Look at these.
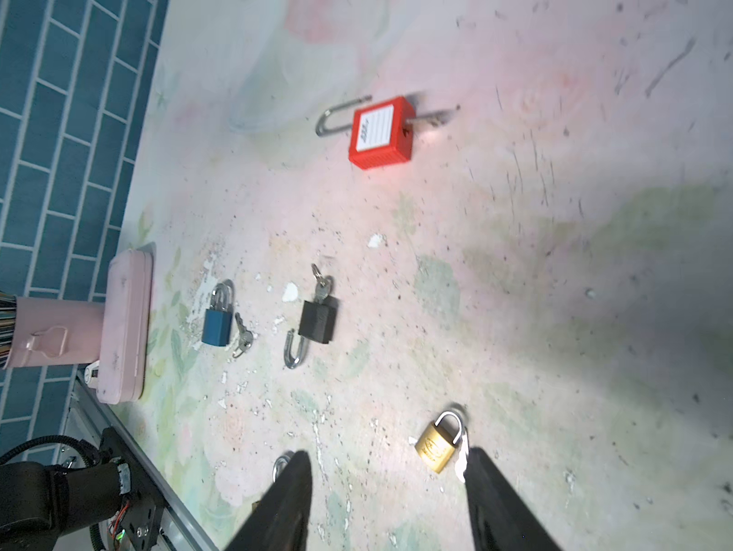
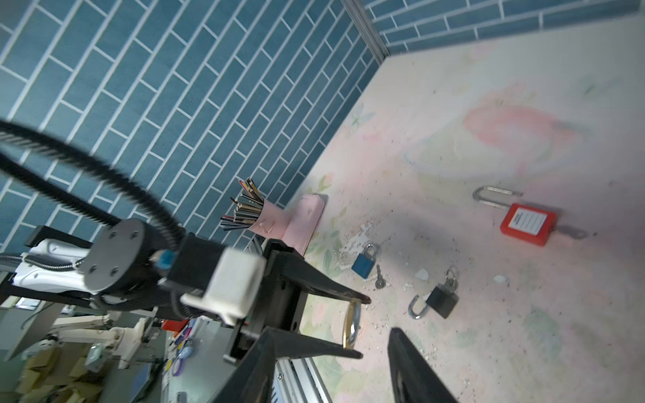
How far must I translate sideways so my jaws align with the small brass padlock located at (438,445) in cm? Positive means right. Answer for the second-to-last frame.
3.4

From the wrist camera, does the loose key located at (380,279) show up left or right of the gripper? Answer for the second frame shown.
right

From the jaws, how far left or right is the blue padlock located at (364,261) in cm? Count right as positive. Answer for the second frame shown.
7.5

